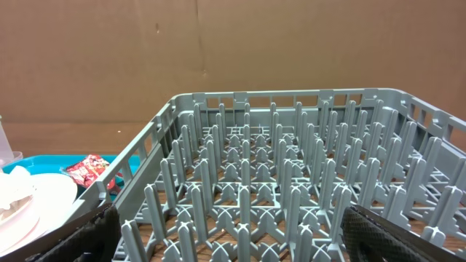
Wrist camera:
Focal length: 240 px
<question>To get the white plate located at (55, 186) out of the picture by the longest sideways route, do I slide it left or right? Format: JSON</question>
<answer>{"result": "right"}</answer>
<question>Between saying the white plate located at (55, 186) is on the photo's right and saying it is on the photo's left, which is the mistake, the first or the second? Format: JSON</question>
<answer>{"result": "the first"}</answer>
